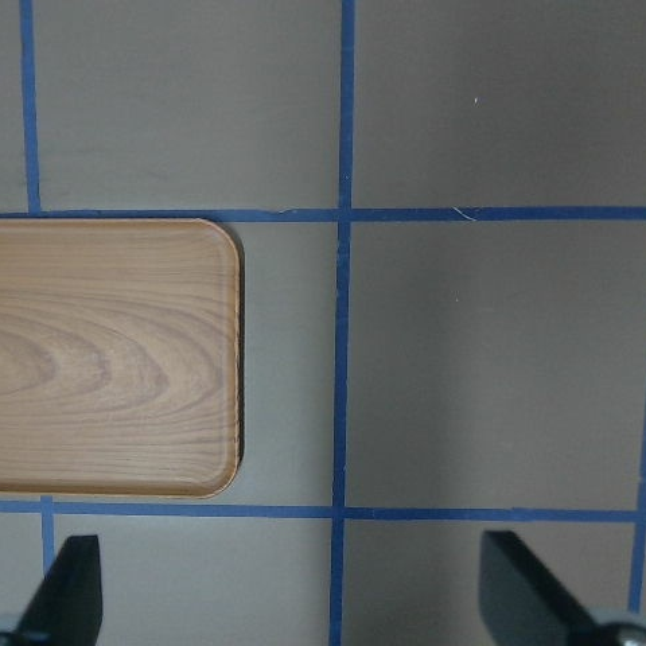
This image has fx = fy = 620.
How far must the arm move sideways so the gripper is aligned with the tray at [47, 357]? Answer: The side offset from the fingertips to the tray at [47, 357] works out to 17.0 cm left.
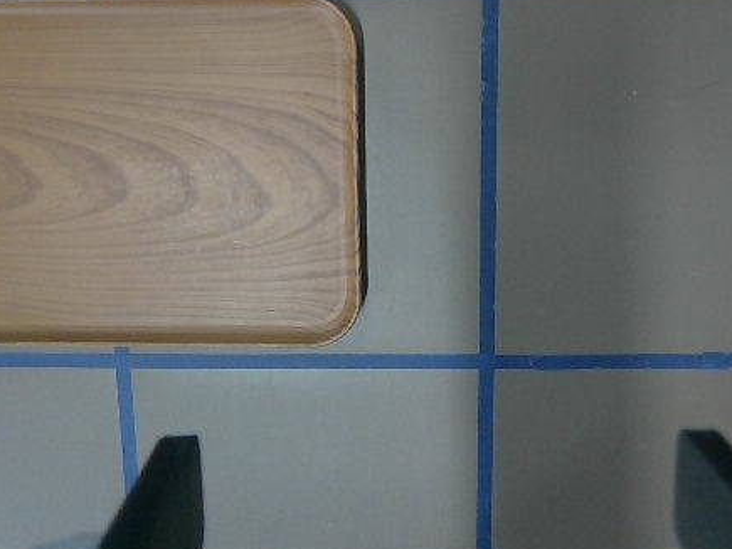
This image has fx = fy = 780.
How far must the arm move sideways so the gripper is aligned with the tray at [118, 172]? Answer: The side offset from the fingertips to the tray at [118, 172] works out to 17.9 cm left.
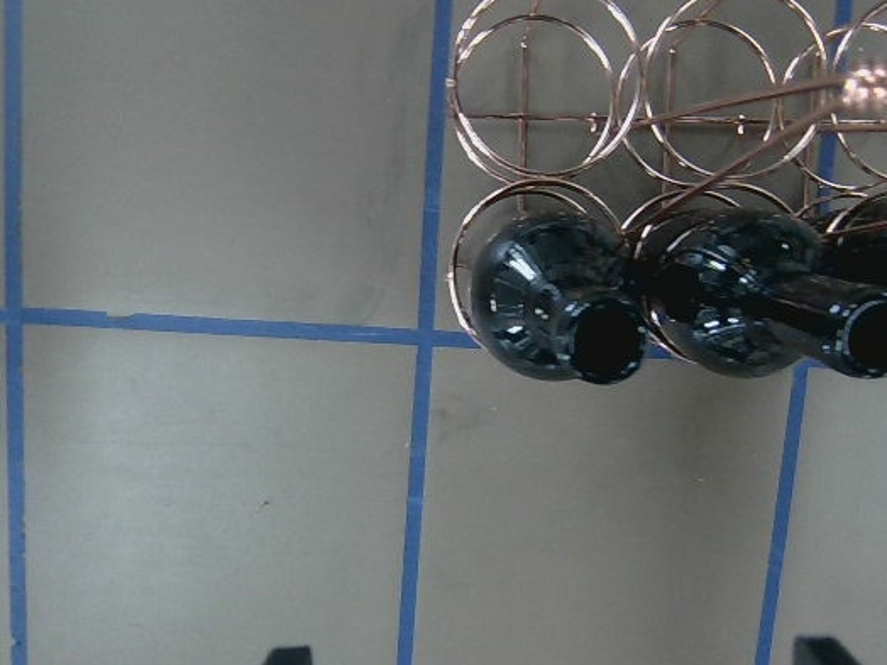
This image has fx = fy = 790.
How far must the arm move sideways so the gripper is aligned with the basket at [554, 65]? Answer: The side offset from the fingertips to the basket at [554, 65] works out to 2.5 cm right.
